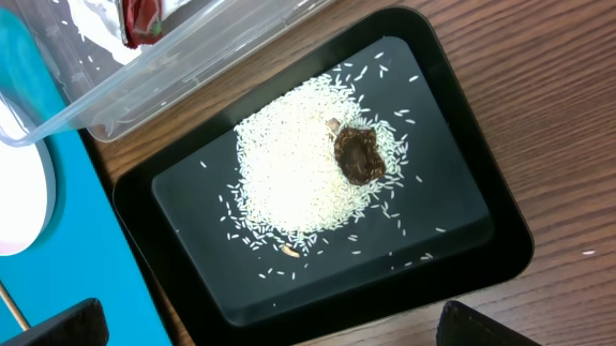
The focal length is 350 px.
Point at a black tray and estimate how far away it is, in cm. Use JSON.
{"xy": [248, 315], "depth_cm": 33.2}
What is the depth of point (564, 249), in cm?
23.8
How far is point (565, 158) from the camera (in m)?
0.226
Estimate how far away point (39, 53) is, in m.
0.318
